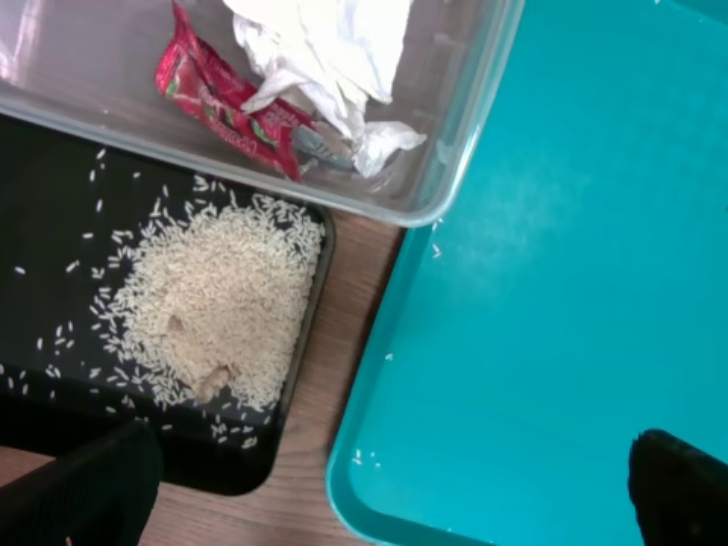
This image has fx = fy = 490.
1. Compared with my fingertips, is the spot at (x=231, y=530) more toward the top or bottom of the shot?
bottom
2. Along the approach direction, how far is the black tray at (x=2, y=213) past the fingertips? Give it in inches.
8.4
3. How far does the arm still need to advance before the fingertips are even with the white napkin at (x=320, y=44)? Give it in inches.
8.3
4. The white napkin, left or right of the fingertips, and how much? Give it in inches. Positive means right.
-1.6
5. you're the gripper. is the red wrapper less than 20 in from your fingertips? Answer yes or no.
yes
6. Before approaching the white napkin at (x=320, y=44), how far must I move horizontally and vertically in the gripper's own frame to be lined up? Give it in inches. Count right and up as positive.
(-1.6, 2.6)
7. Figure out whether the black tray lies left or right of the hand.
left
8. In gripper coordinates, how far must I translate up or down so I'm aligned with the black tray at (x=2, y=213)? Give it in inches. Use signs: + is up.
-1.0
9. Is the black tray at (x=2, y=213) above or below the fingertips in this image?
above
